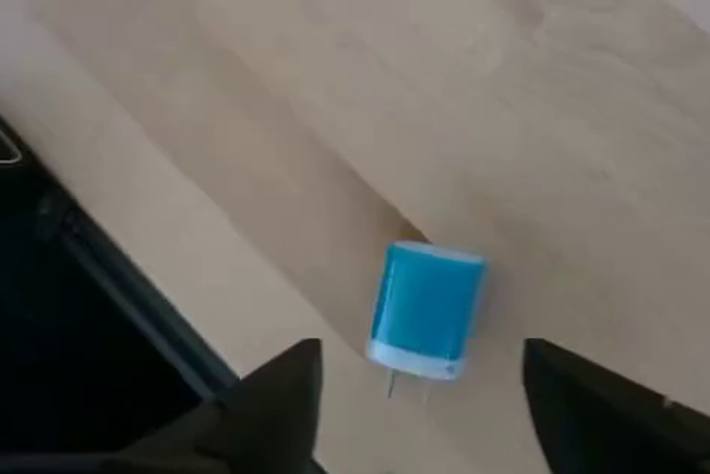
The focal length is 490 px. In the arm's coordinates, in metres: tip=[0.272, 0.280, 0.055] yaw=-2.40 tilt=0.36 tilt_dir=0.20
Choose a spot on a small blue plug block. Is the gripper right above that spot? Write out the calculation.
Small blue plug block: pixel (425, 308)
Spot straight below the gripper: (447, 322)
Gap right in the picture ≈ -0.007 m
Gap up in the picture ≈ 0.003 m
Picture right, in the arm's axes = (cos(yaw), sin(yaw)) = (cos(-2.40), sin(-2.40)) = (-0.737, -0.675)
Picture up, in the arm's axes = (-sin(yaw), cos(yaw)) = (0.675, -0.737)
Move = gap right × picture right + gap up × picture up = -0.007 × (-0.737, -0.675) + 0.003 × (0.675, -0.737) = (0.007, 0.003) m
Target = tip + move = (0.272, 0.280) + (0.007, 0.003) = (0.279, 0.283) m
Length of the move = √(0.007² + 0.003²) = 0.008 m
Lined up (within 0.02 m)? 0.008 < 0.02, so yes
